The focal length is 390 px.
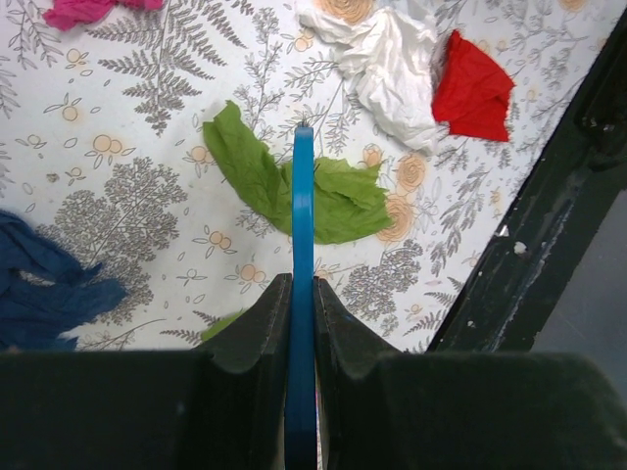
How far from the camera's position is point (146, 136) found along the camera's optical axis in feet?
0.825

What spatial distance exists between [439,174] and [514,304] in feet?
0.571

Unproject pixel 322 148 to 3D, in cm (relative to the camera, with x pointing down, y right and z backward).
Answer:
(-6.9, 1.3, -29.3)

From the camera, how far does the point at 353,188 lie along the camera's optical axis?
0.945ft

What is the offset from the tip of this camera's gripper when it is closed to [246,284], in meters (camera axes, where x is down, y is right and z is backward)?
(0.017, -0.044, -0.148)

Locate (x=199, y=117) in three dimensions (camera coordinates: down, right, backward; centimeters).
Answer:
(-8.2, -7.2, -25.9)

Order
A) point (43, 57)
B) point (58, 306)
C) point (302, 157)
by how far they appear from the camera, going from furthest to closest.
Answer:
point (58, 306) > point (43, 57) > point (302, 157)

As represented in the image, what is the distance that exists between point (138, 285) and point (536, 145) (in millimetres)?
368

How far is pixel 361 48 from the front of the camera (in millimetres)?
260

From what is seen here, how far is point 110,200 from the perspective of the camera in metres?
0.253

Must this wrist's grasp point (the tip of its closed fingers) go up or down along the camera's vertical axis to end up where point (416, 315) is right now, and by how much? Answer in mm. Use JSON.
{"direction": "down", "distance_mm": 54}

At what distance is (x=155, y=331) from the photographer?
0.926 ft

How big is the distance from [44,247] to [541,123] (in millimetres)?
417

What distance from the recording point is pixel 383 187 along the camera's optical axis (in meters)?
0.303

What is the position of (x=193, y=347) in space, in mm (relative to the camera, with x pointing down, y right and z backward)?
(83, -86, -294)

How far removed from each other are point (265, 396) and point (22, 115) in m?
0.253

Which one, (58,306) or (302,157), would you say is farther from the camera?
(58,306)

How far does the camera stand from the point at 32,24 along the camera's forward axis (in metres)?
0.219

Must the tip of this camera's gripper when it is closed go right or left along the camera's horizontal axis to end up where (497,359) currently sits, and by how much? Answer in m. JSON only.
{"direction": "right", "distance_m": 0.018}

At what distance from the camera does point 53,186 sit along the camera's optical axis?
24.1cm

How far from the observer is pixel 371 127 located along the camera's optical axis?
301 millimetres

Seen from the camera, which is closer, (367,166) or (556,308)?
(367,166)

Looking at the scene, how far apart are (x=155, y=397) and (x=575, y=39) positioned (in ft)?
1.483

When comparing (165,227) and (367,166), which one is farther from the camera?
(367,166)

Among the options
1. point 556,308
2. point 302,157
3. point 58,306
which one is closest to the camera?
point 302,157

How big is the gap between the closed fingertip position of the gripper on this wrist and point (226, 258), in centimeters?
15.0

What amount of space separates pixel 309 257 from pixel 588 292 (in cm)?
44.6
